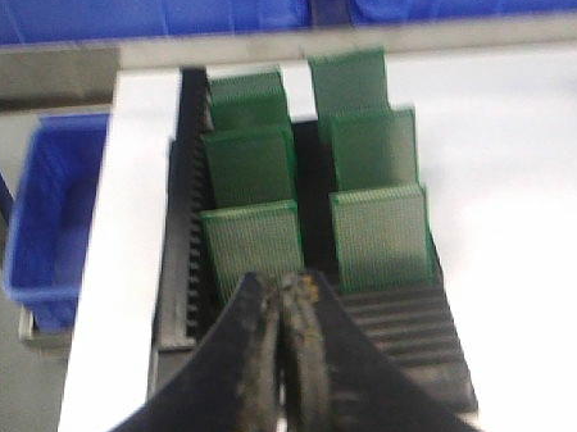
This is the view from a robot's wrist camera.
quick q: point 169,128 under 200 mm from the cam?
No.
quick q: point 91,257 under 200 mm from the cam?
No.
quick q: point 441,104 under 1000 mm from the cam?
Yes.
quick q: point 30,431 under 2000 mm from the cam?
Yes.
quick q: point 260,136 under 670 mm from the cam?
Yes.
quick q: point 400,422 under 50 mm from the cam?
No.
